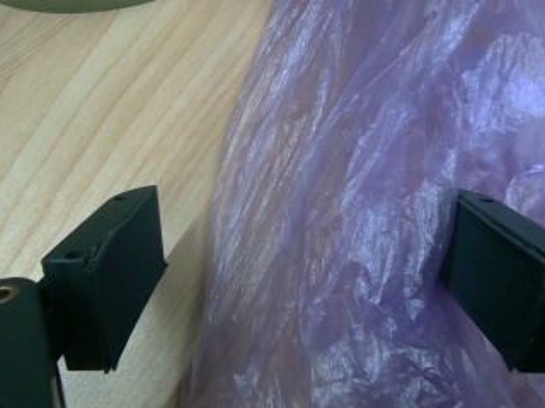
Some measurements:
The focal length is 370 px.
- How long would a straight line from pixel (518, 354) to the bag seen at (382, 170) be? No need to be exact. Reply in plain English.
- Measured point to point, pixel (518, 354) and the bag seen at (382, 170) are 5cm apart.
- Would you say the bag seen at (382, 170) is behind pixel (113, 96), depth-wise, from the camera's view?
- No.
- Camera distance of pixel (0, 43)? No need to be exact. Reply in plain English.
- The camera sees pixel (0, 43) at a depth of 14cm.
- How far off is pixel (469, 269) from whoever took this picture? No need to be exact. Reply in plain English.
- From the viewpoint of this photo, pixel (469, 269) is 8cm away.
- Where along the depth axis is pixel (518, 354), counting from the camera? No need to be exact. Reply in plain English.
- The z-distance from the camera to pixel (518, 354) is 7cm.
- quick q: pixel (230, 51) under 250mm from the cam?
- Yes.
